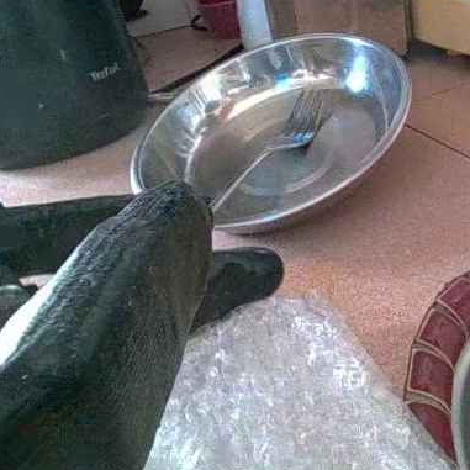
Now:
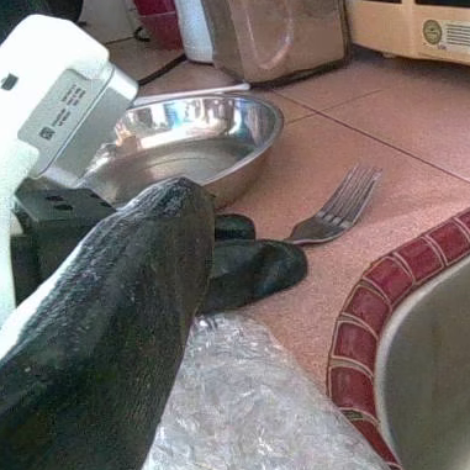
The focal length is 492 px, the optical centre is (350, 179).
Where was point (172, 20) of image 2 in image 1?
[231, 9]
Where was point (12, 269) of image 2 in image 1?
hidden
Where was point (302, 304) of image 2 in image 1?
[372, 325]
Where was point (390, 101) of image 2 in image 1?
[456, 103]
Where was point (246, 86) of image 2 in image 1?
hidden
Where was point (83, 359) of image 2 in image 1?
on the gripper
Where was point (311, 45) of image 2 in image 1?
[374, 40]
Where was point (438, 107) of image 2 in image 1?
out of view
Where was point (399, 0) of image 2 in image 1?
out of view
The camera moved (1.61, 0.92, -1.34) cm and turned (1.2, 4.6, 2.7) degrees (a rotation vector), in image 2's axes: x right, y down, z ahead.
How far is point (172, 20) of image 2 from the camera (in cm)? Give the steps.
Match in image 1: (231, 9)
Lens distortion: small
Without the rotation = (231, 9) rotated by (-1.2, -4.6, -2.7) degrees = (181, 23)
Parallax in x = 181 − 172 = 9 px, too small to triangulate
Depth ≈ 62.5 cm
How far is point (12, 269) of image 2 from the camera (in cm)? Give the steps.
Match in image 1: hidden, so can't triangulate
Depth ≈ 13.4 cm
